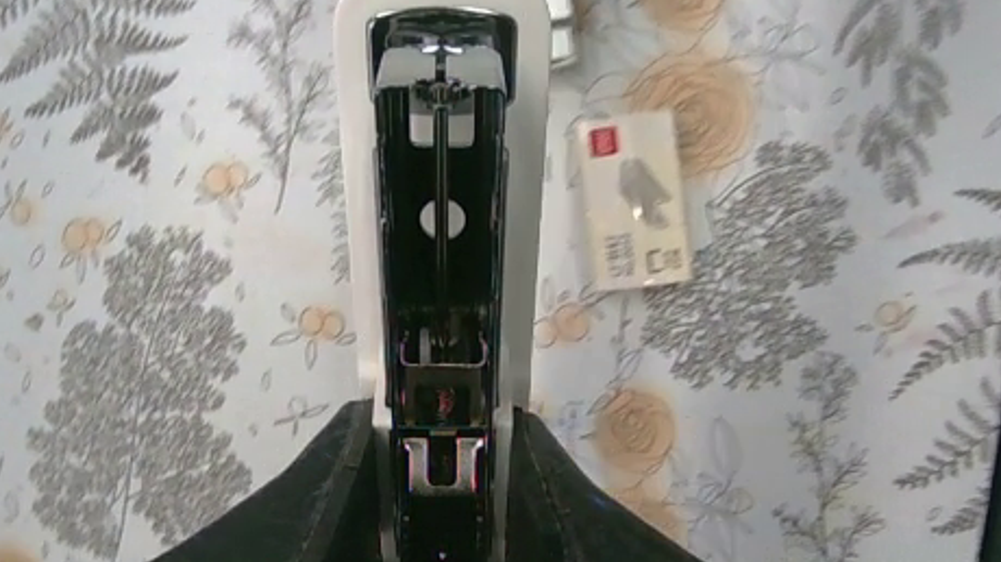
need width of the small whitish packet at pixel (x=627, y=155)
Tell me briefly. Close to 31 millimeters.
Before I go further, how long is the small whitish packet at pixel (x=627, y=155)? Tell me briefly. Somewhere around 53 millimeters.
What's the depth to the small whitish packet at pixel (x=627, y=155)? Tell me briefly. Close to 264 millimeters.
